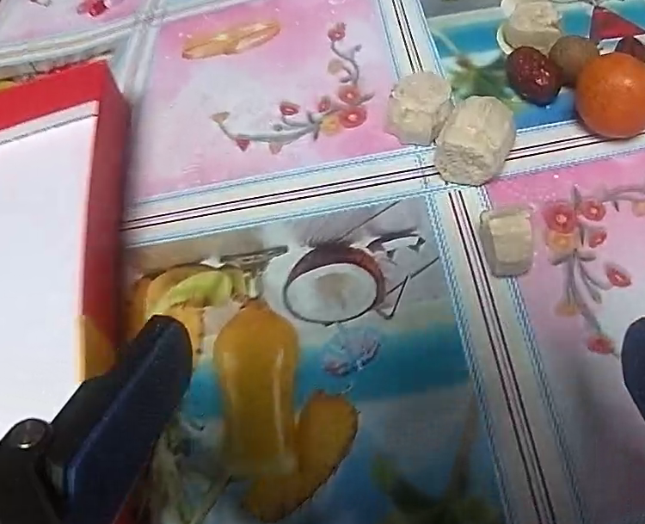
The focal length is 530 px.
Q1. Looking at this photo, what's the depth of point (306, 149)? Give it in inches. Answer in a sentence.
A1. Looking through the camera, point (306, 149) is about 8.2 inches away.

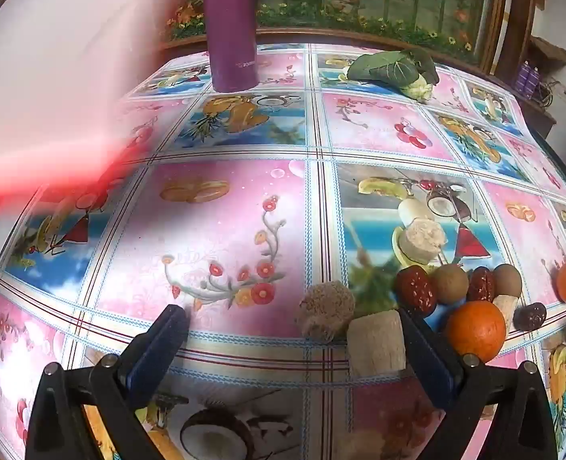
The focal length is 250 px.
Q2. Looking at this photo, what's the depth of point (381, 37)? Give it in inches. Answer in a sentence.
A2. Looking through the camera, point (381, 37) is about 31.9 inches away.

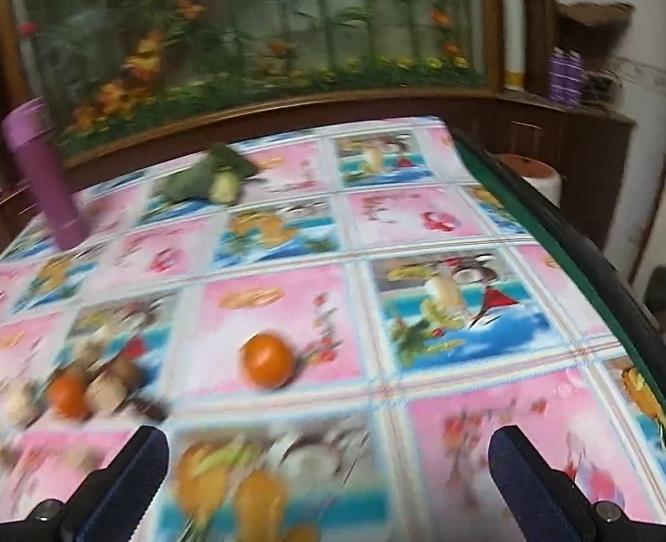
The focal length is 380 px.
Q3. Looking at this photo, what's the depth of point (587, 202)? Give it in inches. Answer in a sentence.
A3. Looking through the camera, point (587, 202) is about 49.4 inches away.

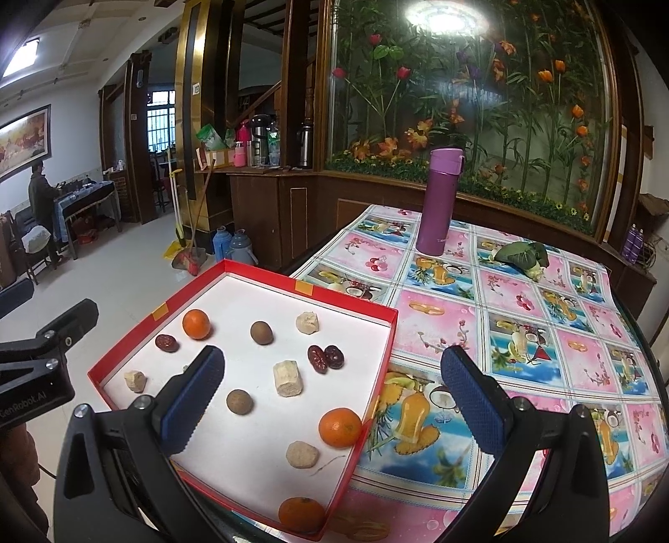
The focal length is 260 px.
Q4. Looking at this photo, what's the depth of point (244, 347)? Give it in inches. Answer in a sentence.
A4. Looking through the camera, point (244, 347) is about 10.2 inches away.

